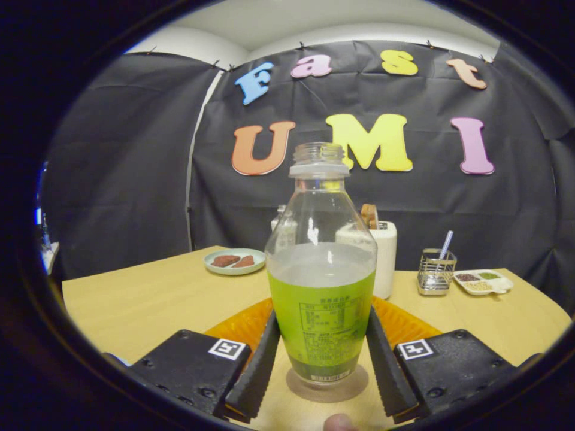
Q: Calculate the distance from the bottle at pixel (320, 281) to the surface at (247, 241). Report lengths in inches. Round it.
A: around 30 in
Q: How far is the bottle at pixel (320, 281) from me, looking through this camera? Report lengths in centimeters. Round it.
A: around 9 cm
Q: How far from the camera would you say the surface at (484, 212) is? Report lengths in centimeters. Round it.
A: around 40 cm
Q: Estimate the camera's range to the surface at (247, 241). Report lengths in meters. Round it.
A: around 0.82 m
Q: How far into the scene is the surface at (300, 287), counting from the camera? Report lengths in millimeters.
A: around 89 mm
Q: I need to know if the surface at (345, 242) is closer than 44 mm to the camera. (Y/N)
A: N
